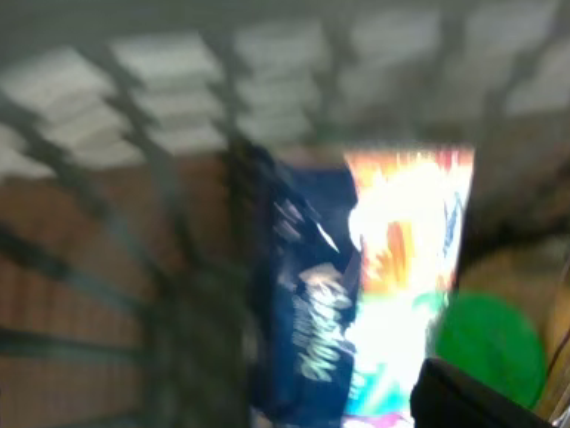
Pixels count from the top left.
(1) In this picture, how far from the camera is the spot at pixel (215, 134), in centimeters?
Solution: Approx. 19.9 cm
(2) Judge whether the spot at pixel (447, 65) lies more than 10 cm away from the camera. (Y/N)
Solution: Y
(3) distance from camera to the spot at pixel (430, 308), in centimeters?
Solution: Approx. 21.8 cm
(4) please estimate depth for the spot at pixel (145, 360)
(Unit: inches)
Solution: Approx. 11.9 in
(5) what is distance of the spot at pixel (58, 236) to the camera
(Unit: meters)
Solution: Approx. 0.194 m
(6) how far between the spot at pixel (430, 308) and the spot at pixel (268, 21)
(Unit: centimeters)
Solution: Approx. 14.0 cm
